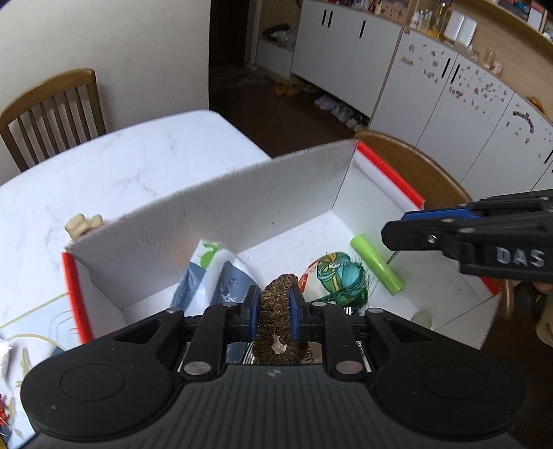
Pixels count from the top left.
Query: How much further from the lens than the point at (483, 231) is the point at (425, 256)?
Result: 150 millimeters.
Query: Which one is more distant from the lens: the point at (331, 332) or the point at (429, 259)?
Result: The point at (429, 259).
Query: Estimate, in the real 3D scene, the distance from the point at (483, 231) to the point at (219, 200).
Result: 179 millimeters.
